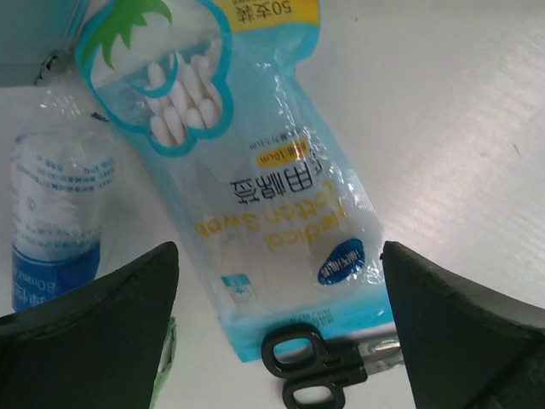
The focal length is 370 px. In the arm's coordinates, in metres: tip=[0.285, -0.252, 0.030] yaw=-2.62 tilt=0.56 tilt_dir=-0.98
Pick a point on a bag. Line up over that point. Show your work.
Bag: at (263, 187)
Going straight down, the gripper lands at: (280, 247)
Error right in the picture ≈ -0.006 m
Error up in the picture ≈ 0.026 m
Picture right, in the arm's axes = (cos(yaw), sin(yaw)) = (cos(-2.62), sin(-2.62)) = (-0.867, -0.498)
Picture up, in the arm's axes = (-sin(yaw), cos(yaw)) = (0.498, -0.867)
Move = error right · picture right + error up · picture up = -0.006 · (-0.867, -0.498) + 0.026 · (0.498, -0.867) = (0.018, -0.020) m
Goal = tip + move = (0.285, -0.252) + (0.018, -0.020) = (0.303, -0.272) m
Distance to move = √(0.018² + (-0.020)²) = 0.027 m
Lined up to begin with (within 0.02 m)? 0.027 ≥ 0.02, so no
